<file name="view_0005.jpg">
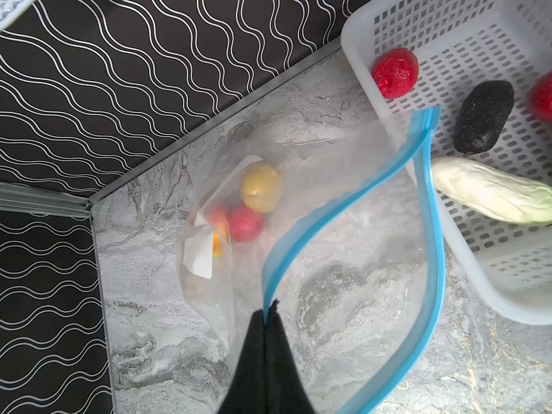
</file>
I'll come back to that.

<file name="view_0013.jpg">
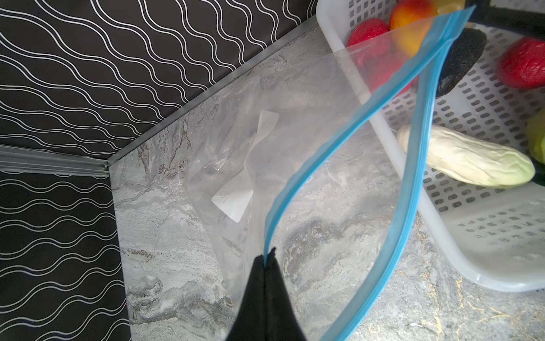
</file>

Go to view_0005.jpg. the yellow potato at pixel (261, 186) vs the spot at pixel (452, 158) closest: The spot at pixel (452, 158)
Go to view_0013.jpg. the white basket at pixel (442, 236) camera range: 0.172 metres
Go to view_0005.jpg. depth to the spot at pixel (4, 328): 0.380 metres
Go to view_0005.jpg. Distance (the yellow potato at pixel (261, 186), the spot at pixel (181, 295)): 0.233 metres
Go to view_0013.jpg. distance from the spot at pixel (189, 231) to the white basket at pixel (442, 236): 0.394 metres
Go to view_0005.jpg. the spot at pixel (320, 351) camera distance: 0.339 metres
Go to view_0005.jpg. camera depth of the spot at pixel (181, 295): 0.416 metres
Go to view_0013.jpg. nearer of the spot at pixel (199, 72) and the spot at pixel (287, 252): The spot at pixel (287, 252)
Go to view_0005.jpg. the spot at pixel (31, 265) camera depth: 0.440 metres
